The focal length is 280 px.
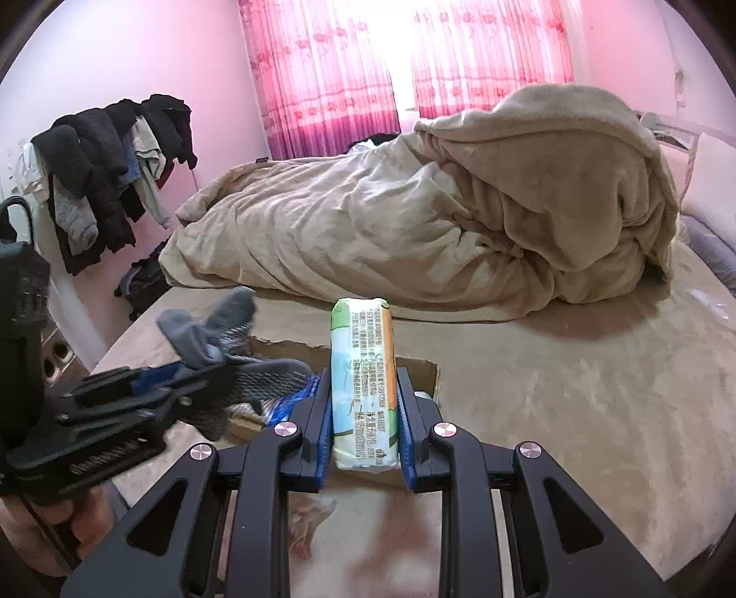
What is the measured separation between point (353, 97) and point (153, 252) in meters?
2.115

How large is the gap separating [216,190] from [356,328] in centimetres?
78.9

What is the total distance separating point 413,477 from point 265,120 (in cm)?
321.8

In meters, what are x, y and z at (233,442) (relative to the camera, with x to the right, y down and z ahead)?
(-0.162, 0.176, 0.298)

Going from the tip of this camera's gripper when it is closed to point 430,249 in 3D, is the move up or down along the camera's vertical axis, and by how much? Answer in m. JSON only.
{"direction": "up", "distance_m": 0.112}

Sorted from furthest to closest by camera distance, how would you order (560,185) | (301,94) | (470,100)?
1. (301,94)
2. (470,100)
3. (560,185)

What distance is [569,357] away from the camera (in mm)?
326

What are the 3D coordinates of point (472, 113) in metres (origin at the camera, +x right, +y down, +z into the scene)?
(0.143, -0.248, 0.292)

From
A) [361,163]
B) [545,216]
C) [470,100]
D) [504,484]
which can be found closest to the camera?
[504,484]

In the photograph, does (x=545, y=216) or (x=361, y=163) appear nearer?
(x=545, y=216)

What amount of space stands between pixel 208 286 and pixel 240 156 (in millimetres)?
2208

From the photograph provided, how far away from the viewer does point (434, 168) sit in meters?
0.416

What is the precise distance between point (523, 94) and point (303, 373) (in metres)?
0.362

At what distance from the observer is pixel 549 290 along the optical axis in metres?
0.388

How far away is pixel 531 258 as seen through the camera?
16.13 inches

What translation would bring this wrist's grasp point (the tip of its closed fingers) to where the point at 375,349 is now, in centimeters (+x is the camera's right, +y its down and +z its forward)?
(0.3, -2.0, -3.1)

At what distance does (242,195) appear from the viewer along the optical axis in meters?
0.638

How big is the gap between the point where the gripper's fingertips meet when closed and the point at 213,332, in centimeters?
10.2

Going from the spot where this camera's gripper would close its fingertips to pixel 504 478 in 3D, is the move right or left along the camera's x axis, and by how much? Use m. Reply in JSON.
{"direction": "right", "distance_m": 0.038}

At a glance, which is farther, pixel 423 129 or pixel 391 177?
pixel 391 177

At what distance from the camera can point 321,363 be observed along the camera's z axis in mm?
335

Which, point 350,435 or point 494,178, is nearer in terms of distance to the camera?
point 350,435

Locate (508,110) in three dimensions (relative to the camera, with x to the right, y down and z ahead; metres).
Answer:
(0.167, -0.221, 0.240)

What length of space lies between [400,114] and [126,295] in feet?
8.549

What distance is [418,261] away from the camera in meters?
0.404

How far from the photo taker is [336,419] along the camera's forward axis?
87mm

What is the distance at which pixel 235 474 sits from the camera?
0.199 feet
